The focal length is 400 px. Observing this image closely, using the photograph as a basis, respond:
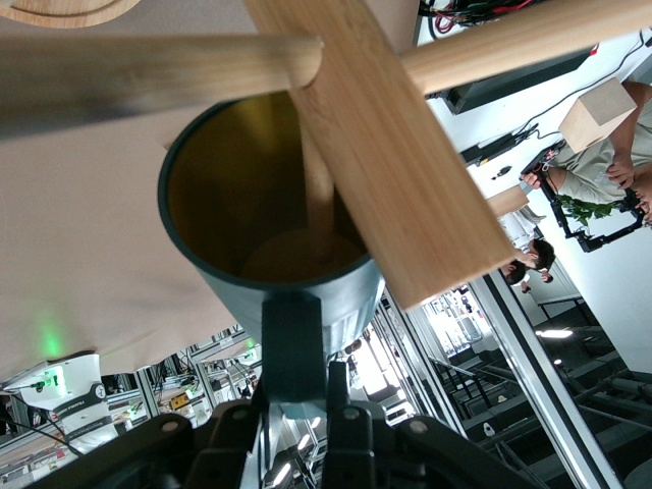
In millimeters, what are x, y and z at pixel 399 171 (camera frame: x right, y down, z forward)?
(13, -14, 72)

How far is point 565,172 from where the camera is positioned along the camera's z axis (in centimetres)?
179.2

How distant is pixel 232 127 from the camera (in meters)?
0.145

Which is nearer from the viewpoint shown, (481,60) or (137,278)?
(481,60)

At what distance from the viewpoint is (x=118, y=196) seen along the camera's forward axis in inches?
20.04

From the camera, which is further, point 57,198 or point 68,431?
point 68,431

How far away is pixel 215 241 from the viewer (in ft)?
0.522

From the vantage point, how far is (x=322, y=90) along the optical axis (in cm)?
7.8

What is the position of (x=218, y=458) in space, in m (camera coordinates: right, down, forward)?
(-0.025, 0.048, 0.090)

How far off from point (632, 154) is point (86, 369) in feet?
6.769

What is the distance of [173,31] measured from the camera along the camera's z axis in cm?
33.1

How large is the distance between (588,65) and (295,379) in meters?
0.997

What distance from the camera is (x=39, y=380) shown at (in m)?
1.050

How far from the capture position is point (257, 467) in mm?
105

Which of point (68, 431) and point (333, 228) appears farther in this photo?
point (68, 431)

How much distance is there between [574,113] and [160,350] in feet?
5.301

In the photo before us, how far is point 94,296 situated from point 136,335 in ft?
1.498
